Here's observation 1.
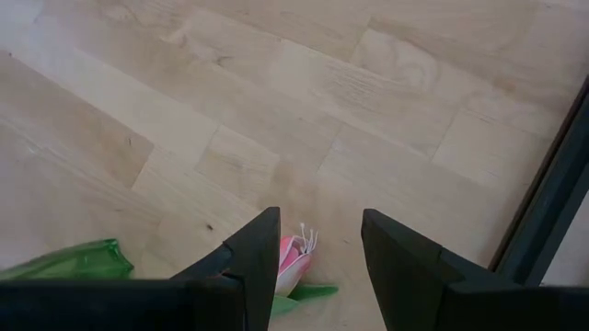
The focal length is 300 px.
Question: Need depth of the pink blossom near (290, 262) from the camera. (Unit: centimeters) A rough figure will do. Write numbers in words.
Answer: Twenty centimetres

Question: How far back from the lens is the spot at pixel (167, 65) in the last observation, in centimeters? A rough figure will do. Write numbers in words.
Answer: Thirty centimetres

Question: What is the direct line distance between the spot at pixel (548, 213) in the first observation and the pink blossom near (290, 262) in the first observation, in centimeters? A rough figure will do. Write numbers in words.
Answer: Seventeen centimetres

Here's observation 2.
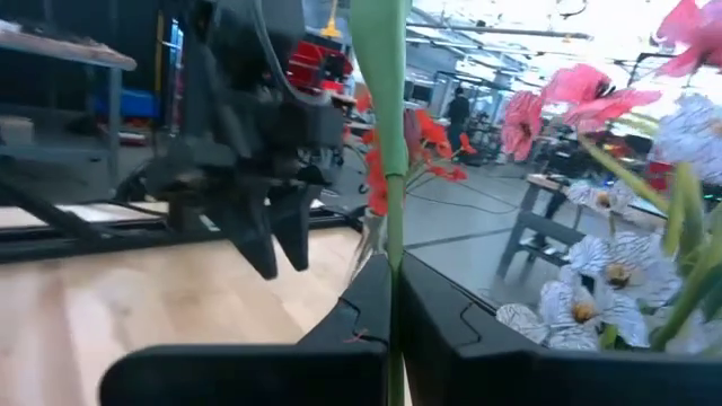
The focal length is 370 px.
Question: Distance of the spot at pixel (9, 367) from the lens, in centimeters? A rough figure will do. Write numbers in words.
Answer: Thirty-four centimetres

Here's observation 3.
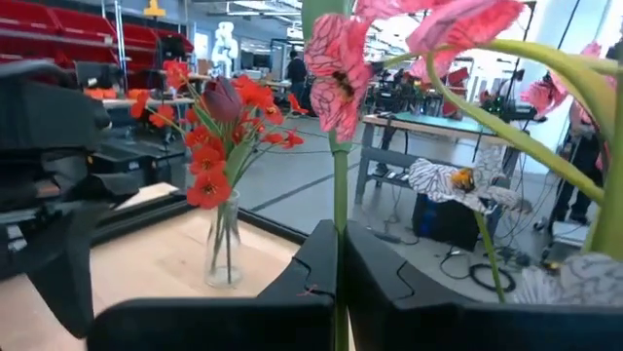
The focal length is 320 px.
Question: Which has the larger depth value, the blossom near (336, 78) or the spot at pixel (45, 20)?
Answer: The spot at pixel (45, 20)

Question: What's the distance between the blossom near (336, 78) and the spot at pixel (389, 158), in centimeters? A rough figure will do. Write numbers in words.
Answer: Two hundred eighty-six centimetres

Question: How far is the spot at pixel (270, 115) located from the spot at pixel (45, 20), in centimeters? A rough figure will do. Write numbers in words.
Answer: Three hundred ninety-seven centimetres

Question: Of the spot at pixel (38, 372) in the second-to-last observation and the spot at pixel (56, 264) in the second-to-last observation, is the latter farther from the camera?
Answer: Yes

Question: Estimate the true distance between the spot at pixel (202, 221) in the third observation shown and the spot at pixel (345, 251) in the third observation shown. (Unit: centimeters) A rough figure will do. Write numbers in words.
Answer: Sixty-two centimetres

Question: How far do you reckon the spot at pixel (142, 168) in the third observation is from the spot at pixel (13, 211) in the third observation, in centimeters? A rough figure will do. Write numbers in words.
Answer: Two hundred six centimetres

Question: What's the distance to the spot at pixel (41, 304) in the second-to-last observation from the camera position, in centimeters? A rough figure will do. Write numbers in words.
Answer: Forty-two centimetres

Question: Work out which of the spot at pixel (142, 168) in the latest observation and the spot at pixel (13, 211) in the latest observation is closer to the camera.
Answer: The spot at pixel (13, 211) in the latest observation

